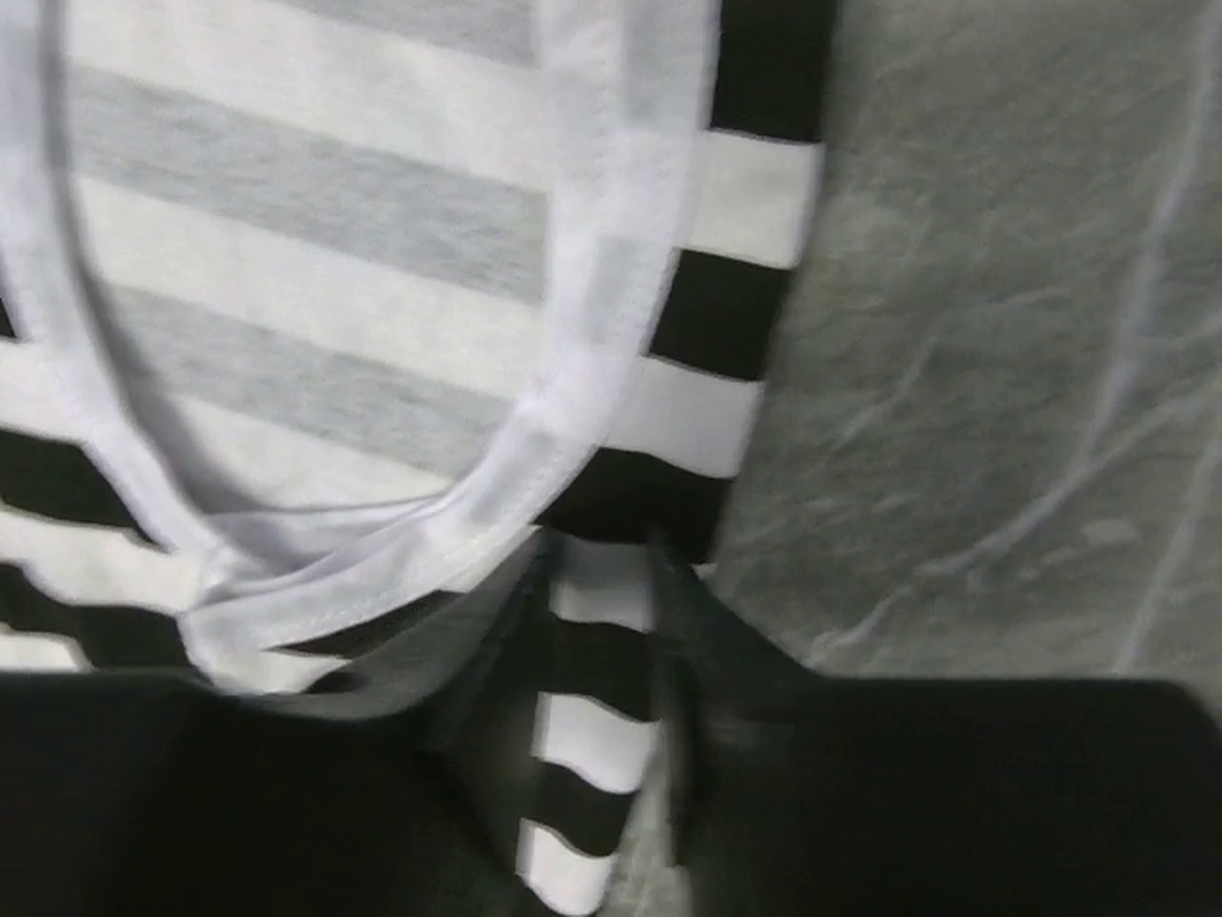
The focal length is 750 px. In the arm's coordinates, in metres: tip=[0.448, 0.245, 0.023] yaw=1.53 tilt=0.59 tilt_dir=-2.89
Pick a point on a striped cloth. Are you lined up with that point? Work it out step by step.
Striped cloth: at (312, 211)
Spot straight below the gripper: (601, 544)
Gap right in the image ≈ -0.055 m
Gap up in the image ≈ 0.065 m
Image right, in the arm's axes = (cos(yaw), sin(yaw)) = (cos(1.53), sin(1.53)) = (0.041, 0.999)
Image up, in the arm's axes = (-sin(yaw), cos(yaw)) = (-0.999, 0.041)
Move = gap right × image right + gap up × image up = -0.055 × (0.041, 0.999) + 0.065 × (-0.999, 0.041) = (-0.067, -0.052) m
Target = tip + move = (0.448, 0.245) + (-0.067, -0.052) = (0.381, 0.193) m
Length of the move = √((-0.067)² + (-0.052)²) = 0.085 m
Lined up (within 0.02 m)? 0.085 ≥ 0.02, so no
